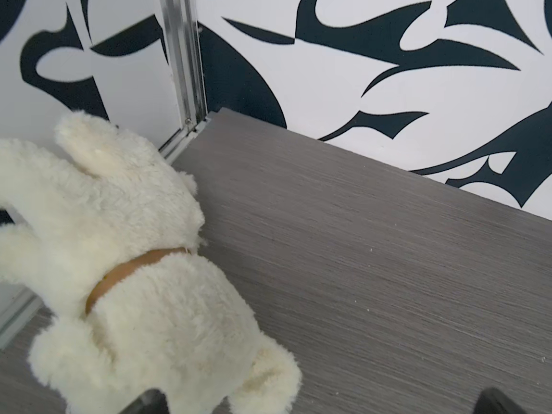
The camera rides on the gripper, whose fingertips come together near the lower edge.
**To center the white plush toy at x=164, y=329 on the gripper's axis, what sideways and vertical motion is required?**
Left 91mm; down 53mm

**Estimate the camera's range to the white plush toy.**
197mm

